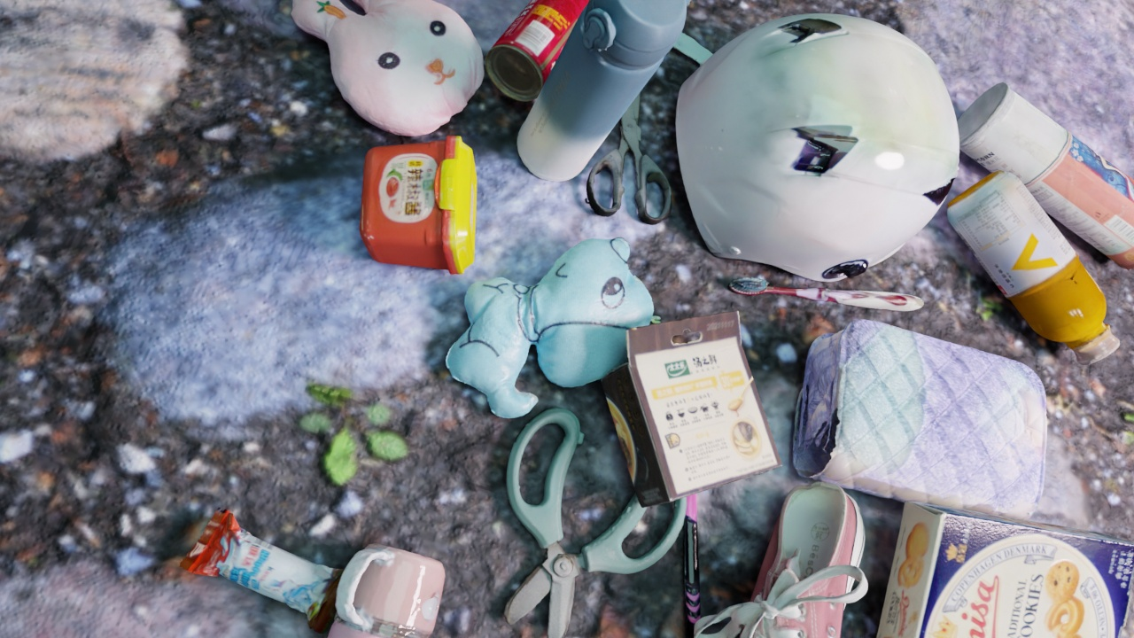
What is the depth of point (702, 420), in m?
0.59
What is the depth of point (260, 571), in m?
0.53
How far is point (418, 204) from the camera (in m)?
0.57
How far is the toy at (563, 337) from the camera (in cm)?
62.3
